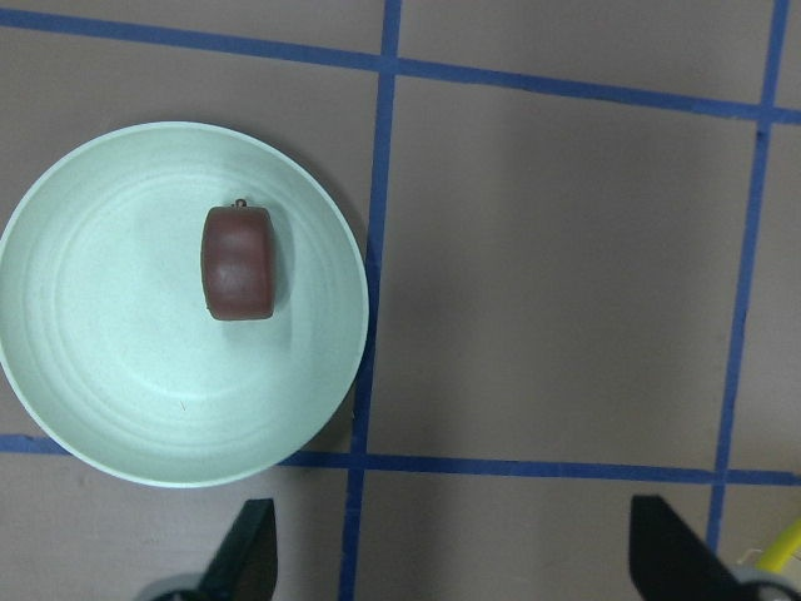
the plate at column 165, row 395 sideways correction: left: 15 centimetres
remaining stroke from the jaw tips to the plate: 18 centimetres
